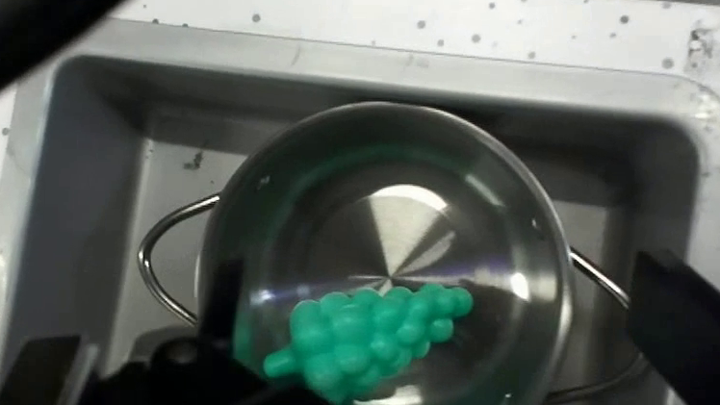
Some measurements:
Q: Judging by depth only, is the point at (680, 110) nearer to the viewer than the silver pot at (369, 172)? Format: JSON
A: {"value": true}
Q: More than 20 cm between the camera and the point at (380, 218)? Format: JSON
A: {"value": true}
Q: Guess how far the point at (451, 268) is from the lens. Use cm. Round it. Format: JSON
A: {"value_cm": 29}
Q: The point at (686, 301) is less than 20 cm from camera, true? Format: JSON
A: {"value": true}
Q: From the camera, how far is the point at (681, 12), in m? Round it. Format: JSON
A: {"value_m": 0.23}
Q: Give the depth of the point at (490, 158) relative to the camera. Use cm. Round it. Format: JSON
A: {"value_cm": 24}
